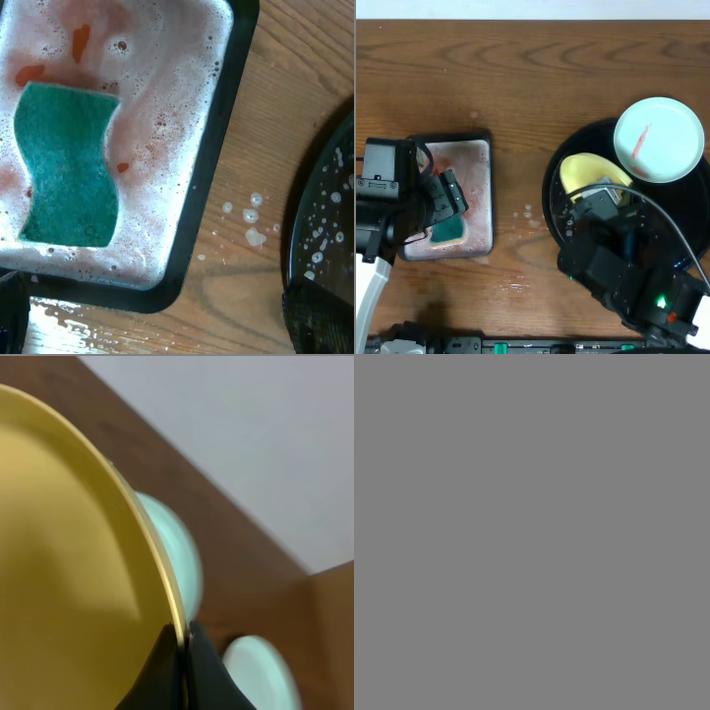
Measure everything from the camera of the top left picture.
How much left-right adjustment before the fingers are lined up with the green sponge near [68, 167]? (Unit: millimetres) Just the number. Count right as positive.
-61

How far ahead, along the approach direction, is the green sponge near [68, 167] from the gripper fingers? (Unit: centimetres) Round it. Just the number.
13

